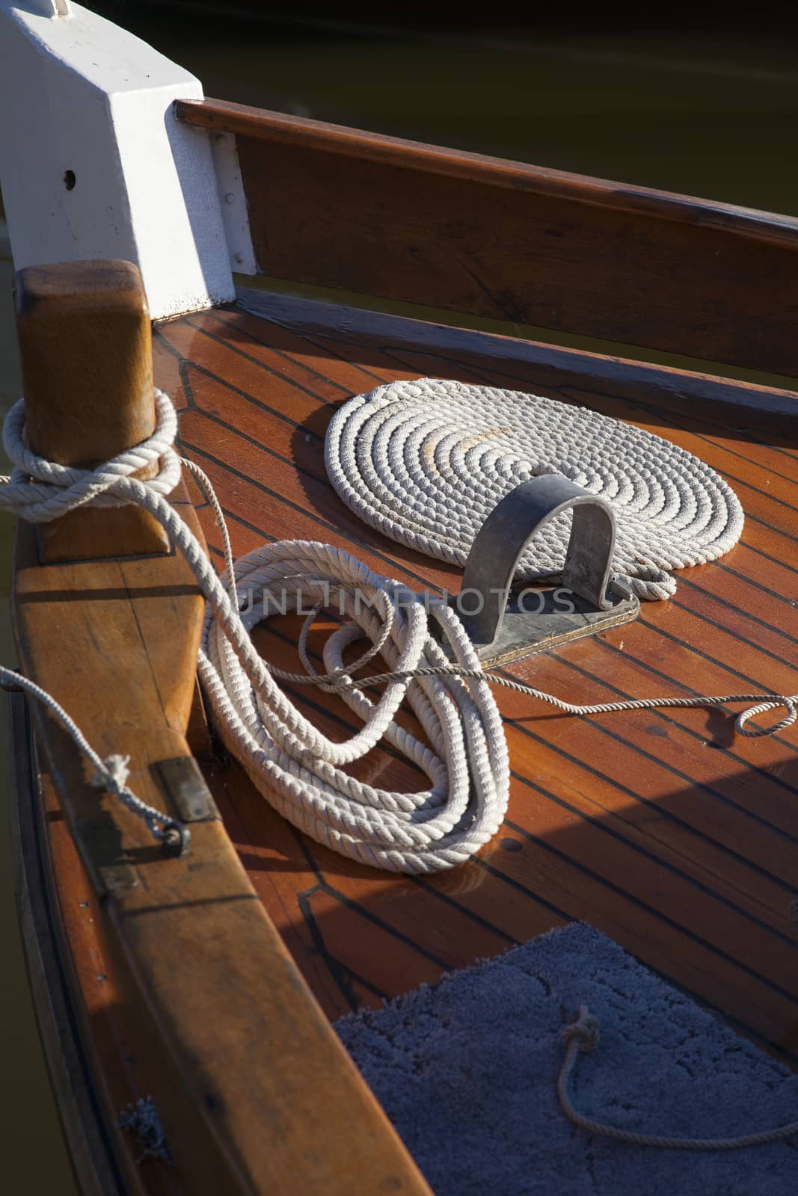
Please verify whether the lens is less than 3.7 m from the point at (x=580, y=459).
Yep.
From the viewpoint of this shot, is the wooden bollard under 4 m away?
Yep.
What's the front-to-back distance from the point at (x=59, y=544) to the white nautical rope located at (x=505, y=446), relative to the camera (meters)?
Something like 0.72 m.
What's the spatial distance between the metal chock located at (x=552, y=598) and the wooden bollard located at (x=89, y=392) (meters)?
Estimated: 0.70 m.
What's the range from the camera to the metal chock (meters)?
2.06 m or so.
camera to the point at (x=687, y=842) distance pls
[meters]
It's about 1.79 m away.
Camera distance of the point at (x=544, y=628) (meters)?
About 2.01 m from the camera.
